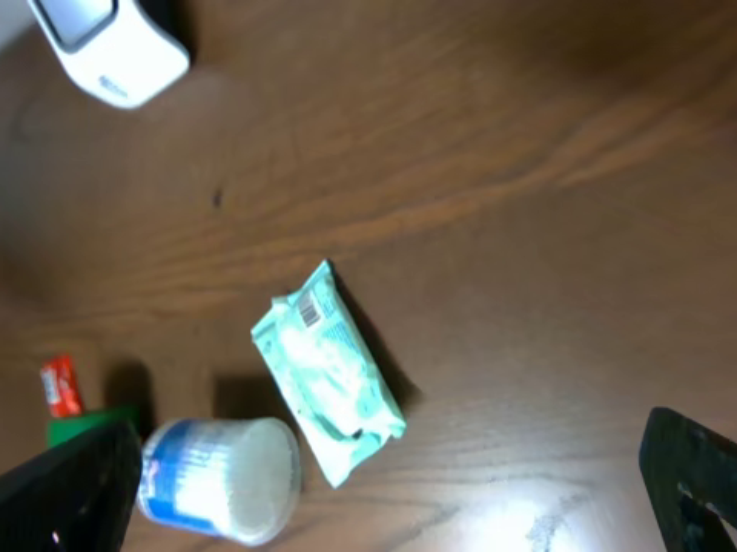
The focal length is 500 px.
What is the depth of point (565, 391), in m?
0.299
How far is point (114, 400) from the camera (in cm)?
45.3
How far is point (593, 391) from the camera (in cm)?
29.3
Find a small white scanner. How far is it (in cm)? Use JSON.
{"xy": [125, 59], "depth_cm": 39.1}
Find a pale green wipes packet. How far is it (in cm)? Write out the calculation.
Location: (309, 339)
Edges: (288, 296), (371, 453)
Span in the image = √((371 - 288)² + (453 - 296)²) = 178 px
Physical span ≈ 12.7 cm
Depth = focal length × physical span / span in the image = 500 × 12.7 / 178 = 35.7 cm
